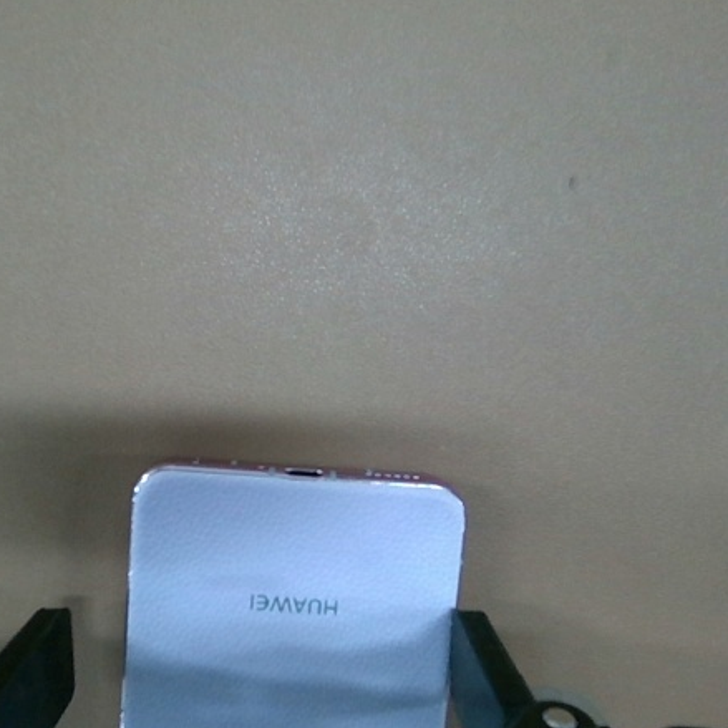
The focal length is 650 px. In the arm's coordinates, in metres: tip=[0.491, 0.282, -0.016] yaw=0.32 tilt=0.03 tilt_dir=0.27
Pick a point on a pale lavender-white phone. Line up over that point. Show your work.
Pale lavender-white phone: at (299, 558)
Where the gripper would land: (261, 625)
Error right in the image: about 0.009 m
Error up in the image: about 0.025 m
Image right, in the arm's axes = (cos(yaw), sin(yaw)) = (cos(0.32), sin(0.32)) = (0.949, 0.315)
Image up, in the arm's axes = (-sin(yaw), cos(yaw)) = (-0.315, 0.949)
Move = error right * image right + error up * image up = 0.009 * (0.949, 0.315) + 0.025 * (-0.315, 0.949) = (0.001, 0.027) m
Goal = tip + move = (0.491, 0.282) + (0.001, 0.027) = (0.492, 0.309) m
Length of the move = sqrt(0.001^2 + 0.027^2) = 0.027 m
Already lined up (within 0.02 m)? 0.027 >= 0.02, so no
